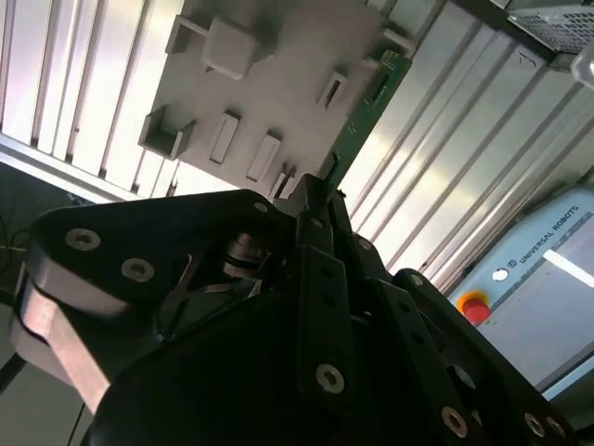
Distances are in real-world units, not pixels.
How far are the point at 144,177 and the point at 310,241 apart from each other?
0.366m

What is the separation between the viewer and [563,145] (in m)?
0.378

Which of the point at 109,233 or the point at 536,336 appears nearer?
the point at 109,233

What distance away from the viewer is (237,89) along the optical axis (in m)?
0.364

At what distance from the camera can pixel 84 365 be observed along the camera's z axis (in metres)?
0.067

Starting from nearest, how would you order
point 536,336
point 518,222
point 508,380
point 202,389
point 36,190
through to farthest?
1. point 202,389
2. point 508,380
3. point 518,222
4. point 536,336
5. point 36,190

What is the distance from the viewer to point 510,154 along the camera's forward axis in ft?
1.265

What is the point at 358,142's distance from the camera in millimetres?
157

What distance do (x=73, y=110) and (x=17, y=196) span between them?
1305mm

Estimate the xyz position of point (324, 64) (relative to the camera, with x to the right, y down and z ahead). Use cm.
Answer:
(2.7, -14.8, 34.8)

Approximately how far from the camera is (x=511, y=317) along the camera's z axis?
1.482 ft

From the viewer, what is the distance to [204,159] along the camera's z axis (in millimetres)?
401

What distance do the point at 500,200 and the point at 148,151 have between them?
400 mm

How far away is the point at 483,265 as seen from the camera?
0.419 meters

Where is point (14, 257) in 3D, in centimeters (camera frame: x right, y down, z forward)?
(-117.8, 15.7, 152.2)

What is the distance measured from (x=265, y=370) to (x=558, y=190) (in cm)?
43.0

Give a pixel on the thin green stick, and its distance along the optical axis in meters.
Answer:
(364, 117), 0.160 meters

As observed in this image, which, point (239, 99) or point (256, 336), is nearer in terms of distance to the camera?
point (256, 336)
